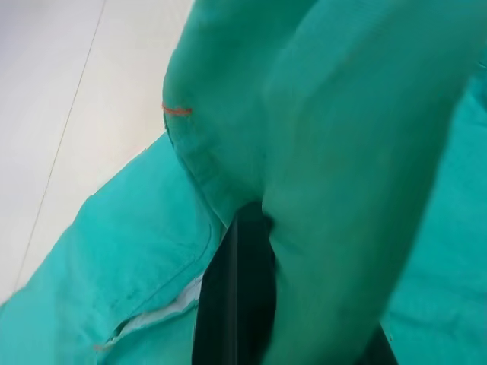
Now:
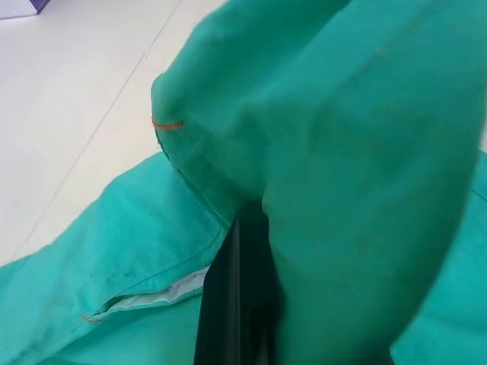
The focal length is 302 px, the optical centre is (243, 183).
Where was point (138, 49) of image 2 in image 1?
[75, 63]
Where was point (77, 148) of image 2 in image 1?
[39, 190]
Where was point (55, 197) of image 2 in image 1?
[29, 250]
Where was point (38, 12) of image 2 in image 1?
out of view
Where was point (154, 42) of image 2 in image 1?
[90, 49]
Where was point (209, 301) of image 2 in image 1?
on the gripper
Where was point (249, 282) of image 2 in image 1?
on the gripper
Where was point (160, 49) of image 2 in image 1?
[98, 56]
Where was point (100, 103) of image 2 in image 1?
[51, 134]
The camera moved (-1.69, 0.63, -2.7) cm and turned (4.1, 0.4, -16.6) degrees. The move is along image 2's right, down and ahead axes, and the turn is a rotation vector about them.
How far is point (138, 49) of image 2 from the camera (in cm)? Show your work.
In image 1: (75, 63)
Lens distortion: small
Corrected for the turn = (75, 63) rotated by (-4.1, -0.4, 16.6) degrees = (115, 45)
Disparity in x = 115 - 138 = -23 px
Pixels from centre = 115 - 243 = -128 px
Depth = (focal length · move right - pixels from centre · move ahead) / disparity = (302 · (-1.69) - (-128) · (-2.7)) / (-23) = (-510.38 - 345.6) / (-23) = -855.98 / (-23) = 37.2 cm
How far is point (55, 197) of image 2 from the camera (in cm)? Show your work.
In image 1: (29, 250)
Lens distortion: small
Corrected for the turn = (29, 250) rotated by (-4.1, -0.4, 16.6) degrees = (10, 207)
Disparity in x = 10 - 55 = -45 px
Pixels from centre = 10 - 243 = -233 px
Depth = (focal length · move right - pixels from centre · move ahead) / disparity = (302 · (-1.69) - (-233) · (-2.7)) / (-45) = (-510.38 - 629.1) / (-45) = -1139.48 / (-45) = 25.3 cm
